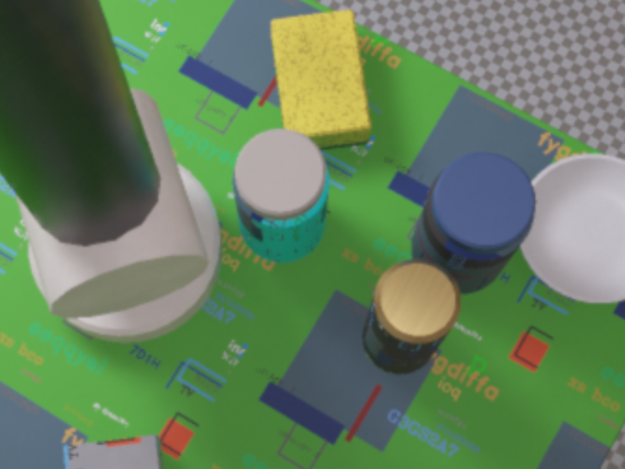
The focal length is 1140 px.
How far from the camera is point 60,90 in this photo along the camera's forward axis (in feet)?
1.554

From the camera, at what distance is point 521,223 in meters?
0.727

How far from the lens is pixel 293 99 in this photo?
0.844 m

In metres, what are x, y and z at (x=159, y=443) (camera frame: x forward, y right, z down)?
(0.799, -0.108, 0.148)

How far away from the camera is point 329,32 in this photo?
85.9 cm

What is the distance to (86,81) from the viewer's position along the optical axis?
1.599 ft

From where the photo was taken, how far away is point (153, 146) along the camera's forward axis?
71.6 cm

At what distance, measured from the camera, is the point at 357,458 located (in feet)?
2.655

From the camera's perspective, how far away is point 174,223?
2.293 ft

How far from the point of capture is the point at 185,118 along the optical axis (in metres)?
0.877
